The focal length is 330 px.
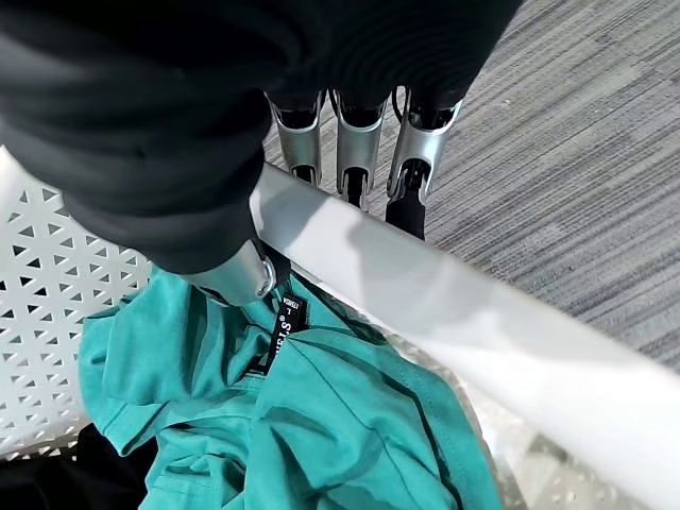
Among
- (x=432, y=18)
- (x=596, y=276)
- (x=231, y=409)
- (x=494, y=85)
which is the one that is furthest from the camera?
(x=494, y=85)

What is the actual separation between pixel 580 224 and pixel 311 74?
2.517ft

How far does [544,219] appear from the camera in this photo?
2.203 ft

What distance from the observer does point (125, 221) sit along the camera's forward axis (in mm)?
62

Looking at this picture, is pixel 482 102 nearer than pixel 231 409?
No

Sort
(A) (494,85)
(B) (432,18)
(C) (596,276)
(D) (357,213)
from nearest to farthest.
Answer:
1. (B) (432,18)
2. (D) (357,213)
3. (C) (596,276)
4. (A) (494,85)

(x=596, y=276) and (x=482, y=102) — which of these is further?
(x=482, y=102)

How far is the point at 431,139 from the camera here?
11.1cm

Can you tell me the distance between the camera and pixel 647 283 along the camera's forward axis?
1.919 ft

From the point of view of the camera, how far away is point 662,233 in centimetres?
59.4

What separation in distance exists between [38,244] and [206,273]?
14.9 cm

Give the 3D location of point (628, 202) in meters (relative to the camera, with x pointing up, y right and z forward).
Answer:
(0.127, 0.565, 0.625)

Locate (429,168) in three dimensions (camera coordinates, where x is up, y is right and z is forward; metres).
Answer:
(0.037, 0.038, 0.121)

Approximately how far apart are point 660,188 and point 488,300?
2.576ft

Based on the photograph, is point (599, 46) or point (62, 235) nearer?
point (62, 235)

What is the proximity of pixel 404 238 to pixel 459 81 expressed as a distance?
0.042 metres

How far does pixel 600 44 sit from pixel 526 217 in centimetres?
41.4

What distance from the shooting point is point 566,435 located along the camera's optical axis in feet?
0.257

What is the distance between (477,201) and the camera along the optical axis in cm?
72.6

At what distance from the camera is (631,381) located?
7.1 centimetres

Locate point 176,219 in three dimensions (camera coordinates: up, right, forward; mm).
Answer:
(9, -27, 62)

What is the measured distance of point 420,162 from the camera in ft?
0.389

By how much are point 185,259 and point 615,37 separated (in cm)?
102.3
